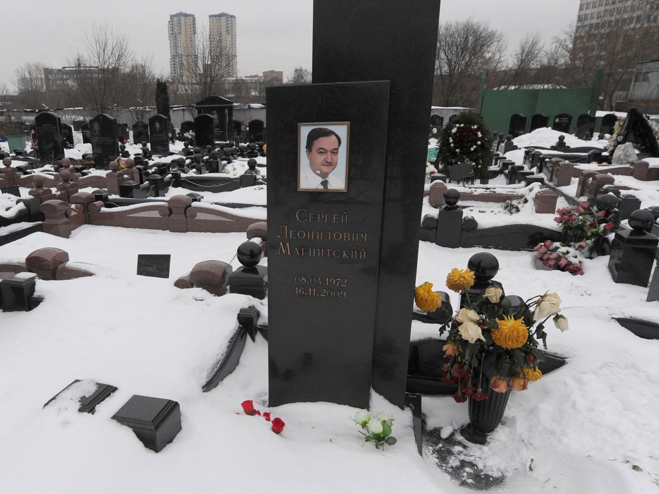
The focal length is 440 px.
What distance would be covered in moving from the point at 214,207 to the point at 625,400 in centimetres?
775

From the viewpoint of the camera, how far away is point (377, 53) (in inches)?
115

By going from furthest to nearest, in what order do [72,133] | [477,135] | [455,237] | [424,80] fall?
[72,133]
[477,135]
[455,237]
[424,80]

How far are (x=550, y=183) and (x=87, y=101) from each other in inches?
1366

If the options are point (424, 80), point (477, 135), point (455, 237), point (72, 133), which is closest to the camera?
point (424, 80)

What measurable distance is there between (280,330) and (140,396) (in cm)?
107

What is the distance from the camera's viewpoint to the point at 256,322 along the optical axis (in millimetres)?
4096

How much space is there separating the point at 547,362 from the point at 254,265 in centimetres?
291

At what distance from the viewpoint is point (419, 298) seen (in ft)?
11.4

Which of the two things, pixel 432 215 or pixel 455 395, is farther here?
pixel 432 215

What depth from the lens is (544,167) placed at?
16.3 metres

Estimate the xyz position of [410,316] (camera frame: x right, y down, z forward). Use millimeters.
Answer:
(613, 530, 3310)

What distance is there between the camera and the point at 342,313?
328cm

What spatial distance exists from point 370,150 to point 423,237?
616 centimetres

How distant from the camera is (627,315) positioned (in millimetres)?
3987

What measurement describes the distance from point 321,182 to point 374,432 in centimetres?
177

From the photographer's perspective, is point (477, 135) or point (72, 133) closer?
point (477, 135)

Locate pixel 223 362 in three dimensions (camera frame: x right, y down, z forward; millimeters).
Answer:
(-861, 943, 3545)

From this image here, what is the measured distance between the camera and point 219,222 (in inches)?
355

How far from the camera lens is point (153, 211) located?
30.6 feet

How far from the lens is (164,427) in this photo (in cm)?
264

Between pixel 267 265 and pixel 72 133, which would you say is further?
pixel 72 133

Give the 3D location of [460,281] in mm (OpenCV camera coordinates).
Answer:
(1012, 266, 3366)
